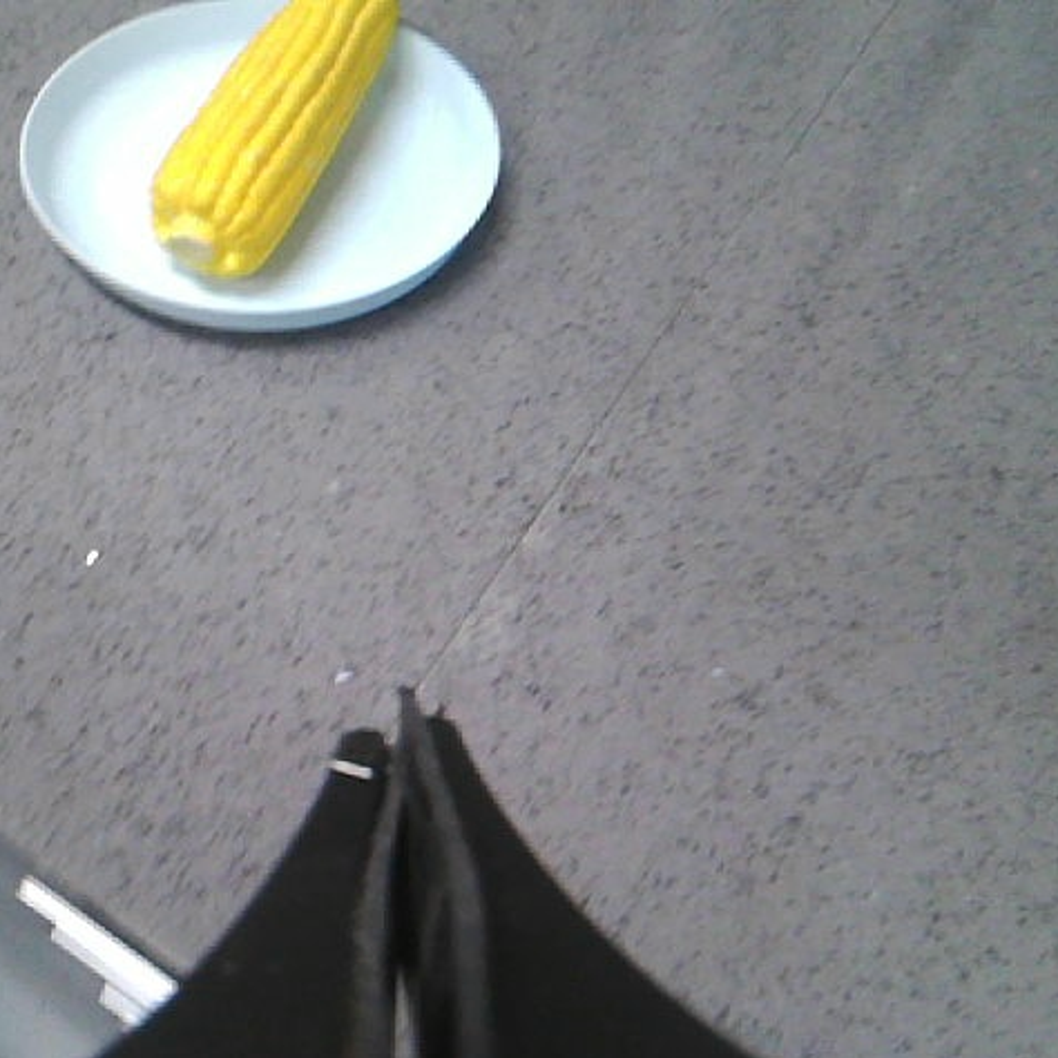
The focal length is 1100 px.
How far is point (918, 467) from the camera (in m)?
0.384
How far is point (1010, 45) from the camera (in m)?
0.529
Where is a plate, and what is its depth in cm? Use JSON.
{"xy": [407, 184], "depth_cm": 44.7}
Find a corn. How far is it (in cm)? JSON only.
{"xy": [235, 184], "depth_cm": 37.8}
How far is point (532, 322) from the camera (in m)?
0.413
